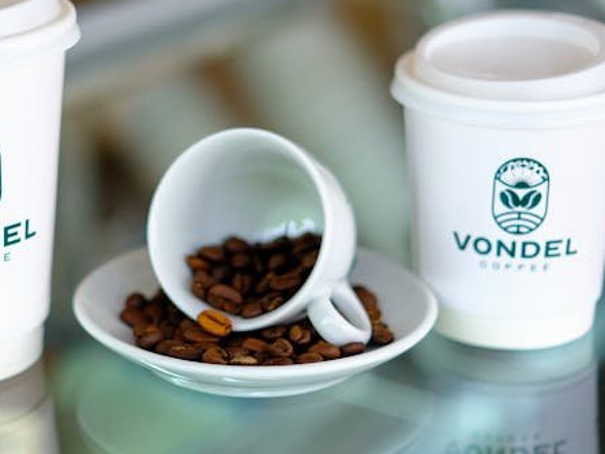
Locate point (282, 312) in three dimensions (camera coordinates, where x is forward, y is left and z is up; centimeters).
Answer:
(67, 1, -4)

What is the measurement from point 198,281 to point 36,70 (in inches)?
5.2

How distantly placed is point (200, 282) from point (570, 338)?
175mm

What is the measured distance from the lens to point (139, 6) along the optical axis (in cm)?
115

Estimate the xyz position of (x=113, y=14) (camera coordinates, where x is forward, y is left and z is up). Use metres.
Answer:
(1.13, 0.13, 0.15)

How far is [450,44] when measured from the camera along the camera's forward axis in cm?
74

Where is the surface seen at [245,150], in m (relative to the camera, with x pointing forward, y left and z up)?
(0.72, 0.03, 0.03)

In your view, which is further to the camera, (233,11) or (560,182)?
(233,11)

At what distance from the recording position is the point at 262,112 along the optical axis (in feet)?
3.36

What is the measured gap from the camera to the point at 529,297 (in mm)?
727

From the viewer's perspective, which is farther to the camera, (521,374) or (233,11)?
(233,11)

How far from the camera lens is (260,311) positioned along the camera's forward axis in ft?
2.25

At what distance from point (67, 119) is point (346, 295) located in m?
0.39

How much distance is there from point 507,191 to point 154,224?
0.15 meters

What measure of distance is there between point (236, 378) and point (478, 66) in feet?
0.61

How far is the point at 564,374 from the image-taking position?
28.7 inches

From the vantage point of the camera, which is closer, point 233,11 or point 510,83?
point 510,83

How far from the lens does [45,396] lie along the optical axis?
2.25 ft

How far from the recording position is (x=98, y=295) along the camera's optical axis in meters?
0.72

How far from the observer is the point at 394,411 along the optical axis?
0.69 meters

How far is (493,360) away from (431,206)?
8cm
